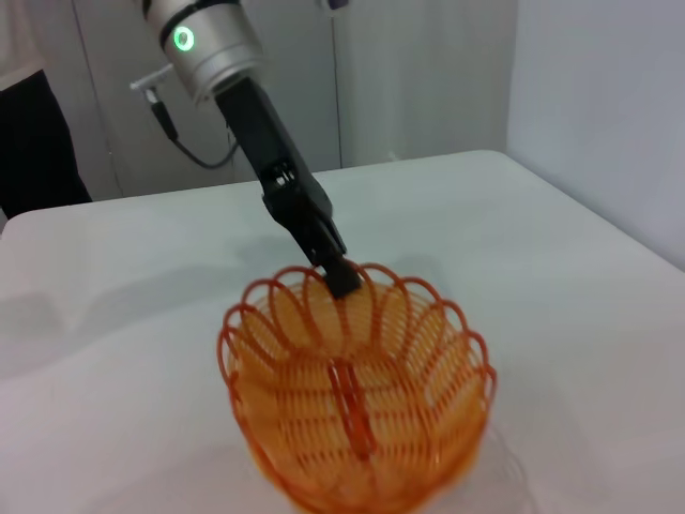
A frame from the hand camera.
### need distance the spot at pixel x=336, y=132 to the spot at pixel x=489, y=187
In inches, please. Reply in plain English.
Looks like 44 in.

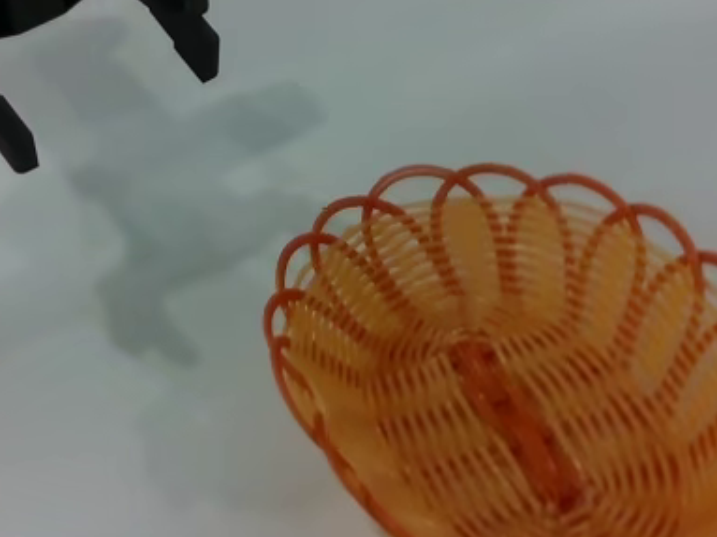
### need distance the spot at pixel x=616, y=305 to the spot at pixel x=173, y=2
In inches, please. Reply in plain English.
Looks like 7 in.

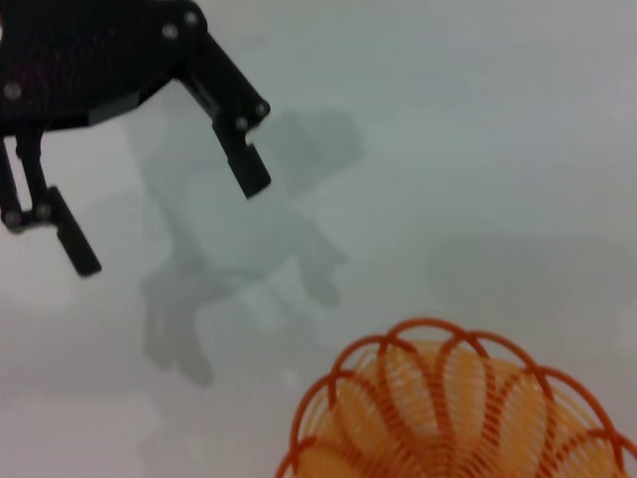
### need distance the spot at pixel x=46, y=379 to the spot at pixel x=318, y=202
In inches, please. Reply in plain English.
Looks like 7 in.

